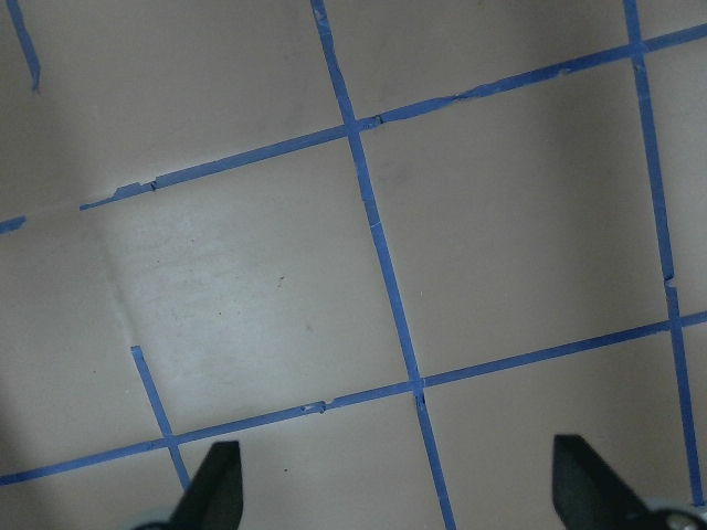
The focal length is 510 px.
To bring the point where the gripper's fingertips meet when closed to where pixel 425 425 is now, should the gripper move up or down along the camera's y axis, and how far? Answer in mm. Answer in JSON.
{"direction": "down", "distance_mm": 97}

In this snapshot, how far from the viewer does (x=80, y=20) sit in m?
0.422

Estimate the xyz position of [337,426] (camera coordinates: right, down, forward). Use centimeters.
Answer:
(-1.8, 15.6, 49.6)

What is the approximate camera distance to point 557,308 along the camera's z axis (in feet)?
1.522

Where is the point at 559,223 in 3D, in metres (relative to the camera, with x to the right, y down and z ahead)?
(0.177, -0.036, 0.447)

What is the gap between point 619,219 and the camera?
1.458ft

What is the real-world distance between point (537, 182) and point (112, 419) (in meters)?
0.456

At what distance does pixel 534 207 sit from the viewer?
44.5 centimetres

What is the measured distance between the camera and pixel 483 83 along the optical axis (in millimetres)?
424

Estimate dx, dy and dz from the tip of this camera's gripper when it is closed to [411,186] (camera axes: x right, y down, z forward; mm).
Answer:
(36, -126, 284)

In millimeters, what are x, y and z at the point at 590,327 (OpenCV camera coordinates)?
(213, 57, 467)

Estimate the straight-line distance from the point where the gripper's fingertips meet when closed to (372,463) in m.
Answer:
0.370

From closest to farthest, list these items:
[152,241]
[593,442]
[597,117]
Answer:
[597,117] → [152,241] → [593,442]

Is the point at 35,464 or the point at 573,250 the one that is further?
the point at 35,464

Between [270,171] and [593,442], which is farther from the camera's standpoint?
[593,442]

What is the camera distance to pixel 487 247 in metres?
0.454

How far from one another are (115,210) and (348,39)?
9.87 inches

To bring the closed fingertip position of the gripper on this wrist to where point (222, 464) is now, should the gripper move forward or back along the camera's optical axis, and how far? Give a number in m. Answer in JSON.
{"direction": "back", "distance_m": 0.030}

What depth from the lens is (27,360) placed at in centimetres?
49.1

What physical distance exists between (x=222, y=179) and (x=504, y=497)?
40.7cm

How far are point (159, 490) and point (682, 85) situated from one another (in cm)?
60.7

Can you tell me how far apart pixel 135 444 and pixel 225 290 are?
18.7cm

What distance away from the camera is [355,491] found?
0.512m

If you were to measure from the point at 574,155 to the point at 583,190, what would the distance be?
0.031 metres

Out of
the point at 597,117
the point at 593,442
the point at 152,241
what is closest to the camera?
the point at 597,117

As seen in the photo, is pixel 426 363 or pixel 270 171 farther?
pixel 426 363

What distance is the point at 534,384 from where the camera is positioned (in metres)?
0.481
